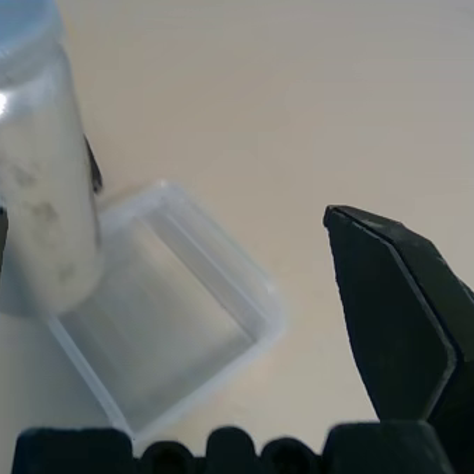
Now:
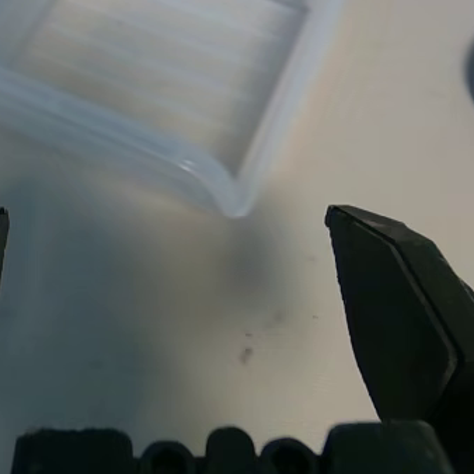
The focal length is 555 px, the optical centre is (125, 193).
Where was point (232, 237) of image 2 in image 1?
out of view
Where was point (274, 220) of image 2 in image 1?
hidden
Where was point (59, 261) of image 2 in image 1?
hidden
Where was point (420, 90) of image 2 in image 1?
[333, 405]
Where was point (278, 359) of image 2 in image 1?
out of view
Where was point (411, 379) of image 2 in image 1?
on the gripper
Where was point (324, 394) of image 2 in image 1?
out of view
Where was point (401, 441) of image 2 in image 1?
on the gripper
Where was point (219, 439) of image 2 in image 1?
on the gripper
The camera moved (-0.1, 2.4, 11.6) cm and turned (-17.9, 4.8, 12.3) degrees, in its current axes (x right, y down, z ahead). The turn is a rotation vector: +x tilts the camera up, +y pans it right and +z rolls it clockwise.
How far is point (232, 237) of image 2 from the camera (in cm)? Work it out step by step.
Same point in image 1: out of view, so can't triangulate
Depth ≈ 14.1 cm
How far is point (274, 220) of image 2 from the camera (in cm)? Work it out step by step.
Same point in image 1: hidden, so can't triangulate
Depth ≈ 14.2 cm
